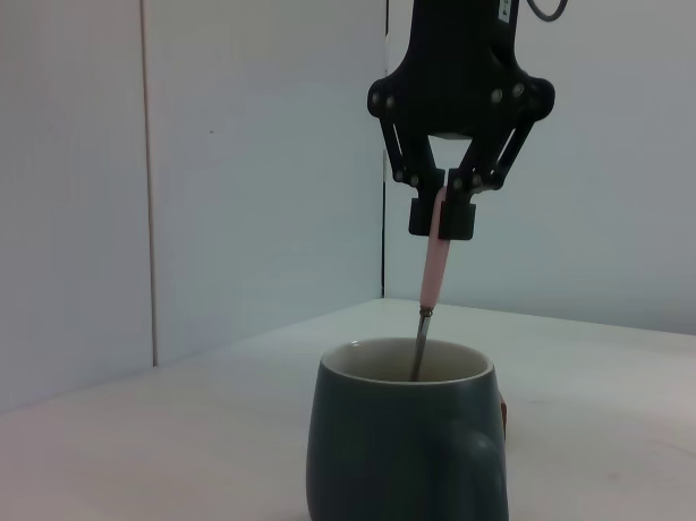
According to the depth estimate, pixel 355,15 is 85.8 cm from the camera.
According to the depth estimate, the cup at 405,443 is 26.8 cm from the camera.
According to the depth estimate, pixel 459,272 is 91.8 cm from the camera.
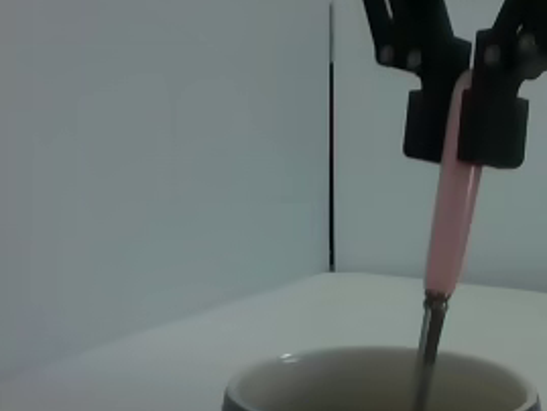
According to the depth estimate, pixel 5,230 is 65.8 cm from the camera.
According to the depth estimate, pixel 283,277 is 90.9 cm from the camera.
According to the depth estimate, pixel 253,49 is 85.2 cm from the camera.
